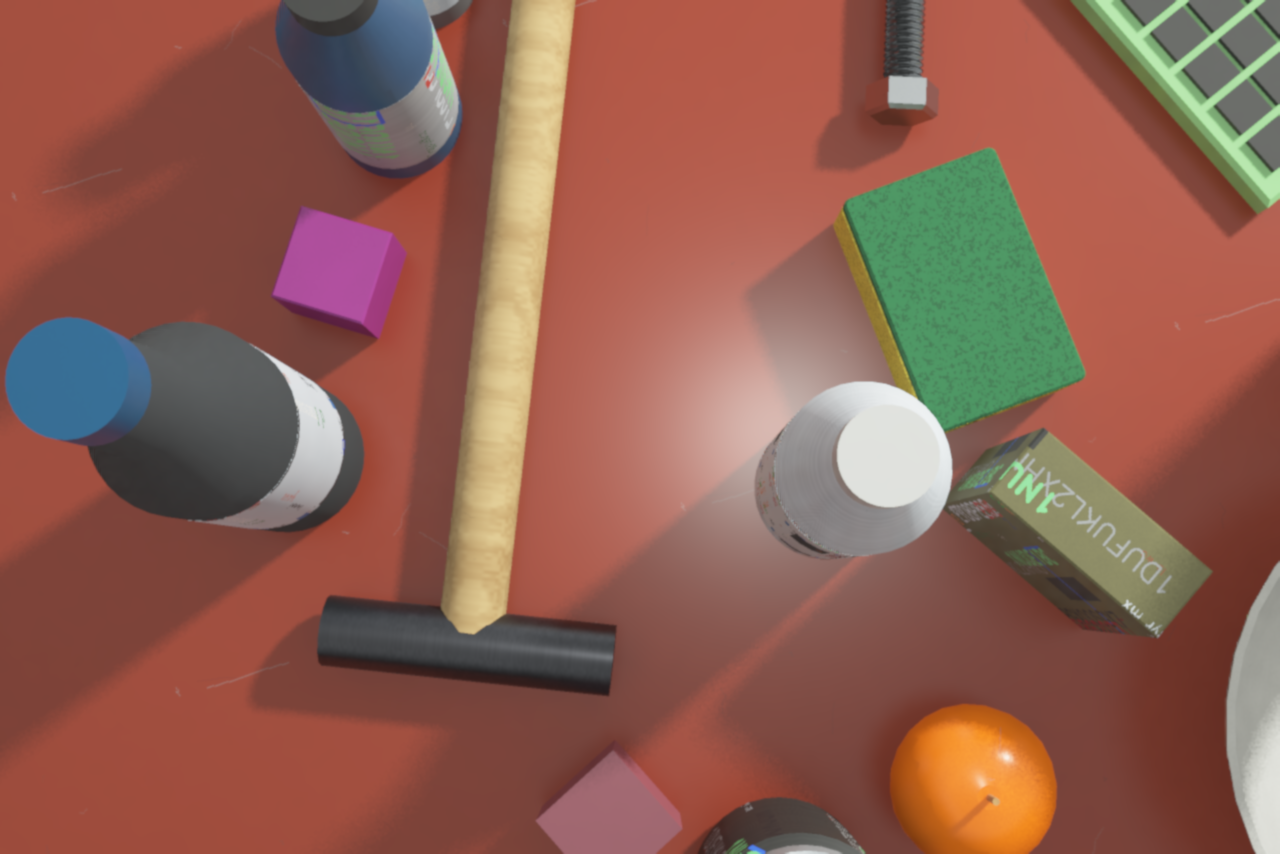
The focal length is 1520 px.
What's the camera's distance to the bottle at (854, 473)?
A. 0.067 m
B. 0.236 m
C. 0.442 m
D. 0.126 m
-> C.
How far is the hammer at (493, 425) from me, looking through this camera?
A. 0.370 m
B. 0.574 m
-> B.
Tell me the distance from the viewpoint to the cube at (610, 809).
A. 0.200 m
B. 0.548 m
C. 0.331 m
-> B.
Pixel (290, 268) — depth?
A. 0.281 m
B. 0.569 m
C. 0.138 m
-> B.
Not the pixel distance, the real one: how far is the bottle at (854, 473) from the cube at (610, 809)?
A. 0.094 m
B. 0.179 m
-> B.
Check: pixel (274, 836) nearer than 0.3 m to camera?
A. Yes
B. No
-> B.
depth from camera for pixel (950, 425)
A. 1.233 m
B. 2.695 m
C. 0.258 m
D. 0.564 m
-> D.
